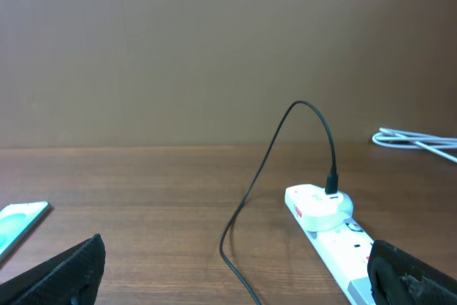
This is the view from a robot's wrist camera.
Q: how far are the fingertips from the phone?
428 millimeters.
